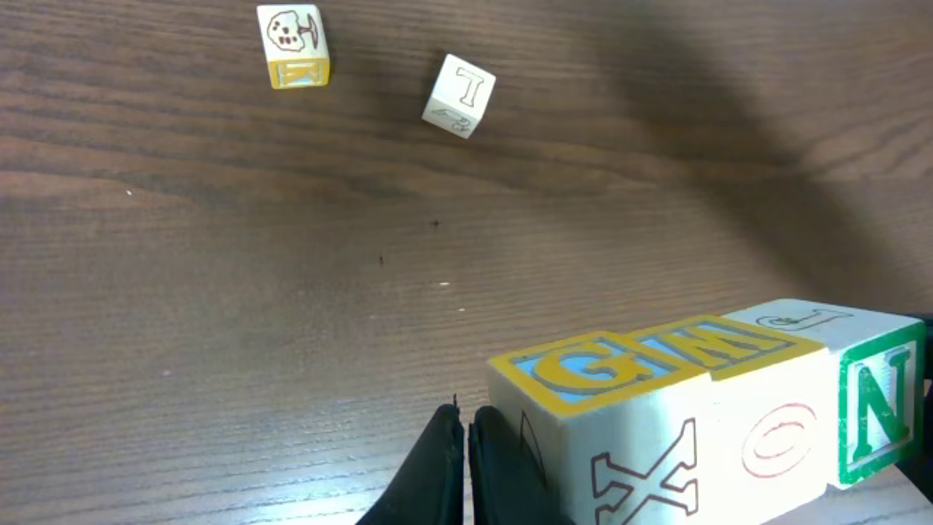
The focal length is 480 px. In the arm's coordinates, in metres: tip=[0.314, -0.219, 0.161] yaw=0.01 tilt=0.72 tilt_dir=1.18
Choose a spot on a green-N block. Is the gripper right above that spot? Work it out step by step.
Green-N block: at (882, 416)
Going straight down, the gripper lands at: (364, 383)
Offset right in the image: about 0.081 m
Offset up in the image: about 0.003 m
Image right, in the arm's axes = (cos(yaw), sin(yaw)) = (cos(0.01), sin(0.01)) = (1.000, 0.010)
Image up, in the arm's axes = (-sin(yaw), cos(yaw)) = (-0.010, 1.000)
Move = offset right * image right + offset up * image up = 0.081 * (1.000, 0.010) + 0.003 * (-0.010, 1.000) = (0.081, 0.004) m
New position = tip + move = (0.314, -0.219) + (0.081, 0.004) = (0.395, -0.215) m
Length of the move = sqrt(0.081^2 + 0.004^2) = 0.081 m
Lined up (within 0.02 m)? 0.081 >= 0.02, so no
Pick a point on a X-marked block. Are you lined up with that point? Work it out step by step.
X-marked block: at (627, 436)
Going straight down, the gripper lands at: (364, 383)
Offset right in the image: about 0.017 m
Offset up in the image: about 0.003 m
Image right, in the arm's axes = (cos(yaw), sin(yaw)) = (cos(0.01), sin(0.01)) = (1.000, 0.010)
Image up, in the arm's axes = (-sin(yaw), cos(yaw)) = (-0.010, 1.000)
Move = offset right * image right + offset up * image up = 0.017 * (1.000, 0.010) + 0.003 * (-0.010, 1.000) = (0.017, 0.003) m
New position = tip + move = (0.314, -0.219) + (0.017, 0.003) = (0.331, -0.216) m
Length of the move = sqrt(0.017^2 + 0.003^2) = 0.017 m
Lined up (within 0.02 m)? 0.017 < 0.02, so yes
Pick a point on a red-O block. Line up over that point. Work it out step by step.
Red-O block: at (782, 436)
Going straight down, the gripper lands at: (364, 383)
Offset right in the image: about 0.052 m
Offset up in the image: about 0.000 m
Image right, in the arm's axes = (cos(yaw), sin(yaw)) = (cos(0.01), sin(0.01)) = (1.000, 0.010)
Image up, in the arm's axes = (-sin(yaw), cos(yaw)) = (-0.010, 1.000)
Move = offset right * image right + offset up * image up = 0.052 * (1.000, 0.010) + 0.000 * (-0.010, 1.000) = (0.052, 0.001) m
New position = tip + move = (0.314, -0.219) + (0.052, 0.001) = (0.366, -0.218) m
Length of the move = sqrt(0.052^2 + 0.001^2) = 0.052 m
Lined up already (within 0.02 m)? 0.052 >= 0.02, so no
